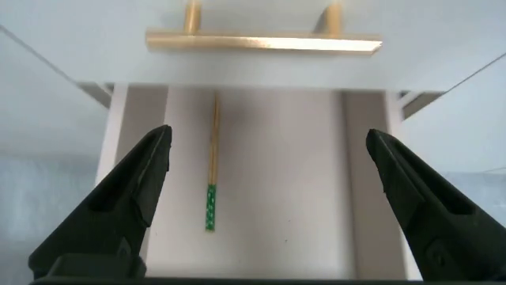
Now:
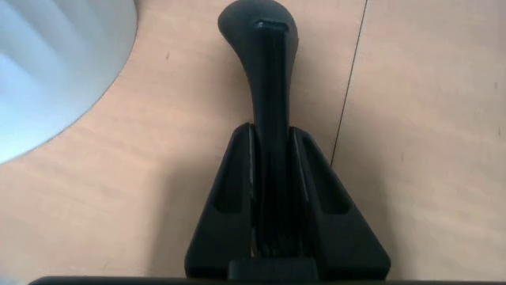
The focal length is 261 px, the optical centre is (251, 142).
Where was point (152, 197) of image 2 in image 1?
out of view
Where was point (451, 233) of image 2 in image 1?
out of view
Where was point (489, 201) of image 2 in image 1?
out of view
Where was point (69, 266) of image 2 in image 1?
out of view
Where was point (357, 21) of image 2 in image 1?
out of view
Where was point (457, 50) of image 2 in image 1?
out of view
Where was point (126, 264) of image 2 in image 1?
out of view
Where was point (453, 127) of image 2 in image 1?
out of view
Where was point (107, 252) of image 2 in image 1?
out of view
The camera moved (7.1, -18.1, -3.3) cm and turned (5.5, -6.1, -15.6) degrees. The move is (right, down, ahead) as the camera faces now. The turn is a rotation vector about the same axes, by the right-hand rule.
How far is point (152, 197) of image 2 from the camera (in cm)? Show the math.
Match in image 1: out of view, so can't triangulate
Depth ~ 13.2 cm
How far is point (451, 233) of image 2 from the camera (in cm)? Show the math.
Match in image 1: out of view, so can't triangulate
Depth ~ 12.8 cm
